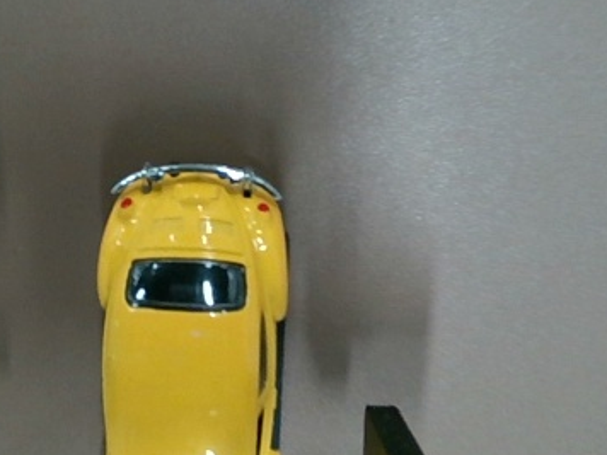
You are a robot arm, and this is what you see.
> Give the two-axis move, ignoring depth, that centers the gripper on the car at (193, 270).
right 0.6 cm and up 4.2 cm
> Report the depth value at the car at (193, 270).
14.3 cm
